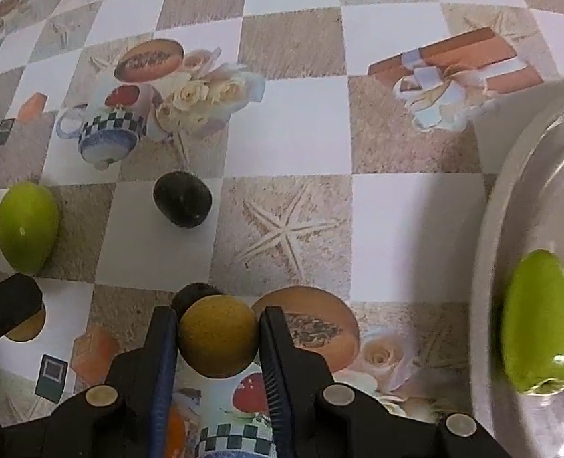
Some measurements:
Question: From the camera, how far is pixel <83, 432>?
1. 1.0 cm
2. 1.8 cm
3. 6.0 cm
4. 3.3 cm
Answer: 3.

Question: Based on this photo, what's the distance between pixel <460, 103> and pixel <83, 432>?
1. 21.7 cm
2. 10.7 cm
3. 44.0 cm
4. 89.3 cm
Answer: 1.

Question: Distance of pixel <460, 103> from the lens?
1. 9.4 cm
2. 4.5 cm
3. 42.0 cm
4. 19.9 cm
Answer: 4.

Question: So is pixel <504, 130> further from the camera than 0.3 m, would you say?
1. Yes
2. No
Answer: 2.

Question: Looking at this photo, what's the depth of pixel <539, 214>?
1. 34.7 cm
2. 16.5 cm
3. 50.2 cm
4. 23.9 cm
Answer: 2.

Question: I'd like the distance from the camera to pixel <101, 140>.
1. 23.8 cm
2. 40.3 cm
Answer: 1.

